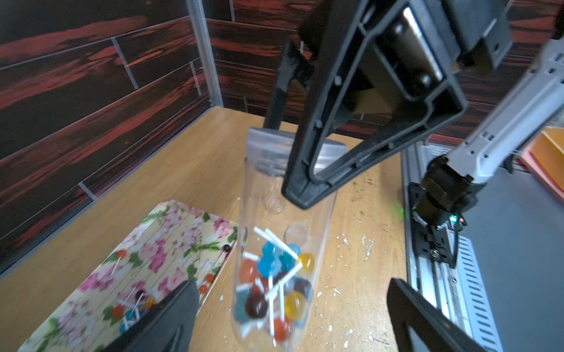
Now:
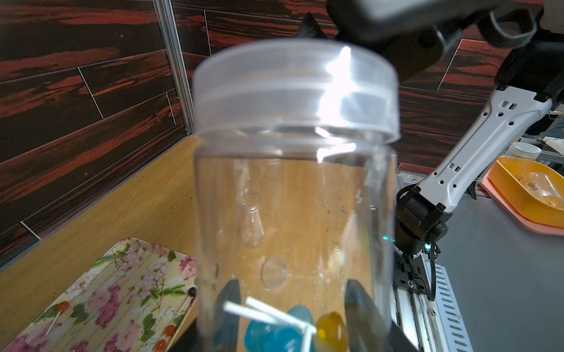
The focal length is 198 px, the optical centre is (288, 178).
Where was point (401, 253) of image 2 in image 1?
[425, 223]
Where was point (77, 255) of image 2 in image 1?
[127, 213]
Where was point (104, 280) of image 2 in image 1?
[151, 234]
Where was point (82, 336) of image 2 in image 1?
[140, 277]
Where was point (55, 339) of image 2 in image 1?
[120, 277]
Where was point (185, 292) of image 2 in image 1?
[220, 248]
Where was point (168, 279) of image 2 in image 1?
[204, 237]
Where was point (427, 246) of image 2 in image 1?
[453, 218]
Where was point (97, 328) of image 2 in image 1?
[151, 272]
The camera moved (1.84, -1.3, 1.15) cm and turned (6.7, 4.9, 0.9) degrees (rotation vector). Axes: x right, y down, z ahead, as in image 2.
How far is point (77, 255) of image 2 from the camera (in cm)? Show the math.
Same point in image 1: (127, 213)
Lens distortion: small
With the camera's turn undone = (127, 213) rotated by (-6.7, -4.9, -0.9) degrees = (92, 244)
Disparity in x = 92 − 77 = 15 px
Pixels from centre = 92 − 288 = -196 px
Depth = (focal length × move right − pixels from centre × move ahead) ÷ disparity = (198 × 1.84 − (-196) × 1.15) ÷ 15 = (364.32 − (-225.4)) ÷ 15 = 589.72 ÷ 15 = 39.3 cm
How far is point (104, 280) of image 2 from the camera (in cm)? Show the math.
Same point in image 1: (151, 234)
Lens distortion: small, but non-square pixels can throw off triangulation
Estimated depth ≈ 35.5 cm
